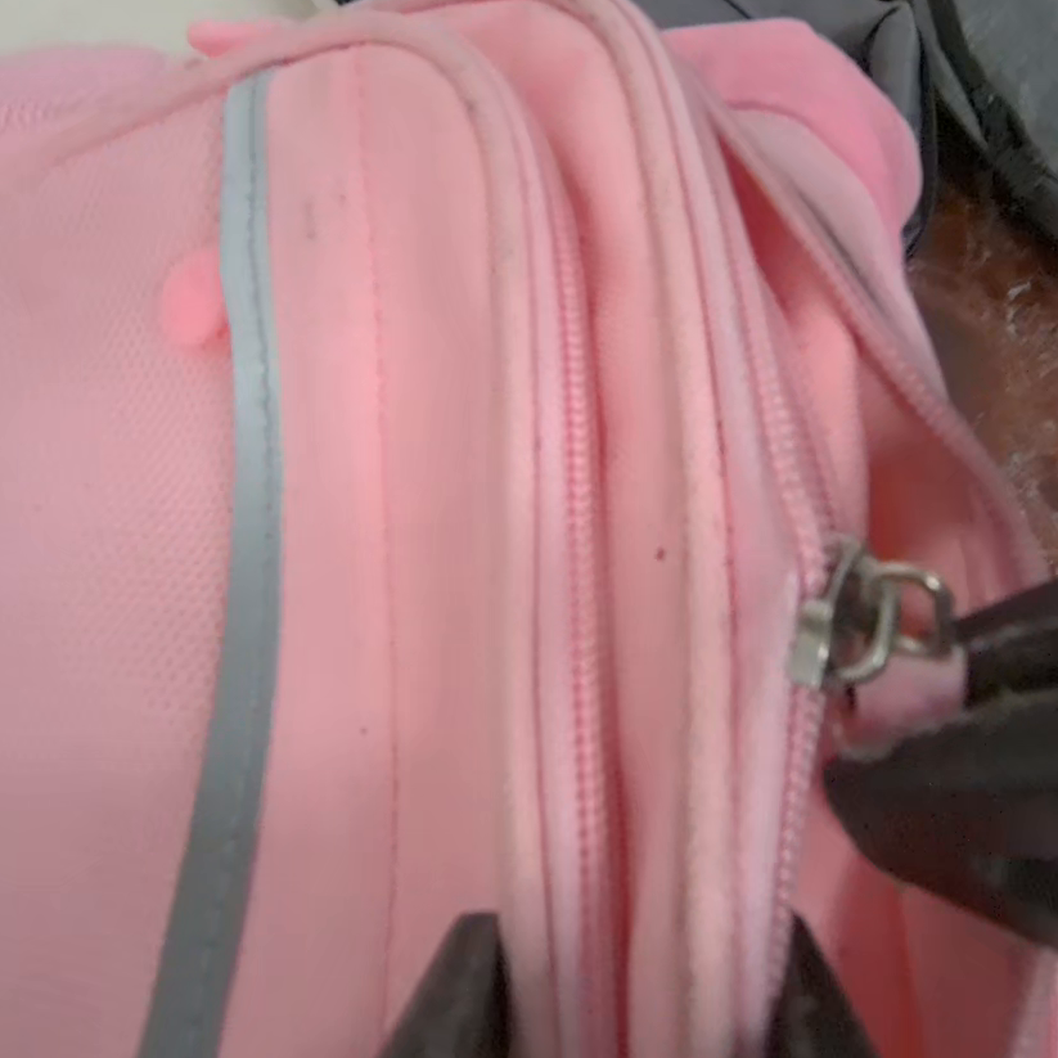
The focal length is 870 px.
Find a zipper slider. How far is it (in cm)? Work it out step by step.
Location: (846, 640)
Opposite edges: (804, 602), (934, 657)
Size in pixels = √((934 - 804)² + (657 - 602)²) = 141 px
Real size ≈ 1.3 cm
Distance = focal length · real size / size in pixels = 870 · 1.3 / 141 = 8.0 cm
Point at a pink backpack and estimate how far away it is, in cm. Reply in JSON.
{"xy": [135, 527], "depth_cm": 13.1}
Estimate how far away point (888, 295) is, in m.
0.108
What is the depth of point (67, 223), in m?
0.157
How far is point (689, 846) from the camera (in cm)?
7.4
